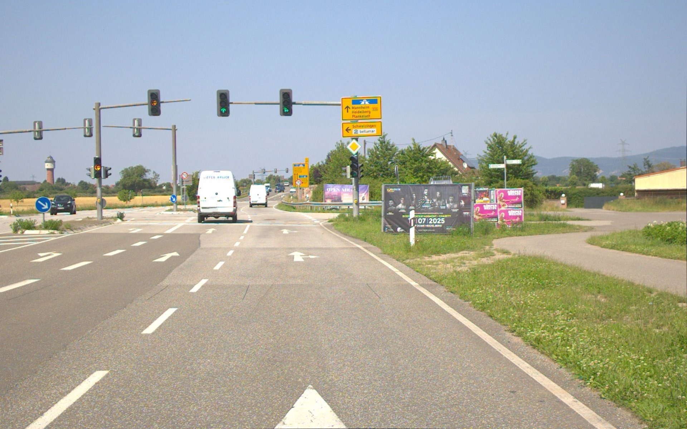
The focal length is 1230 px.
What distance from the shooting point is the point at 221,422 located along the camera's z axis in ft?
27.4

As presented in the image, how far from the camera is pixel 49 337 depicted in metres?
13.0

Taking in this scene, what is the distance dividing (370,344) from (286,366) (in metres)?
1.84

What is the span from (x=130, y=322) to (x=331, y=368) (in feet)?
14.9

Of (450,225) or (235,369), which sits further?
(450,225)

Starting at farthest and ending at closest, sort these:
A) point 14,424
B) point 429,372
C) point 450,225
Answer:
point 450,225 → point 429,372 → point 14,424

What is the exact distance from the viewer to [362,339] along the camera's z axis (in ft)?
42.2

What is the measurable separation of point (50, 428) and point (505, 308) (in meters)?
8.37

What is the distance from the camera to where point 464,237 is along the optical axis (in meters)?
38.4

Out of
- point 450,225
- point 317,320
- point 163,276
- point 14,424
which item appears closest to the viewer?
point 14,424

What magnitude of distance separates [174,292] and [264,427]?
11.4 metres

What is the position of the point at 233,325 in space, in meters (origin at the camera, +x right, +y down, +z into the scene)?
(-1.26, 1.34, 14.37)

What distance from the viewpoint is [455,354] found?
11.6 metres

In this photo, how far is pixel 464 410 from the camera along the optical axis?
8.59 meters

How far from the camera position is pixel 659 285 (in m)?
20.7

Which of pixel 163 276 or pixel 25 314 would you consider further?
pixel 163 276

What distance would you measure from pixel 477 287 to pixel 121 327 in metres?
6.75

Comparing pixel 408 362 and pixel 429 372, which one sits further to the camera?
pixel 408 362

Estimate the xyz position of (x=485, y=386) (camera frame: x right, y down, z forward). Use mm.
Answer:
(1135, 1385, 9653)

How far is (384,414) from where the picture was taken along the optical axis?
845 cm

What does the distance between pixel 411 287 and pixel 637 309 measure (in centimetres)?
532

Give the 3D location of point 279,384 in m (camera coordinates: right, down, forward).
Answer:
(-0.50, 1.39, 9.85)

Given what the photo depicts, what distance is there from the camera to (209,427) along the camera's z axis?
26.2 feet
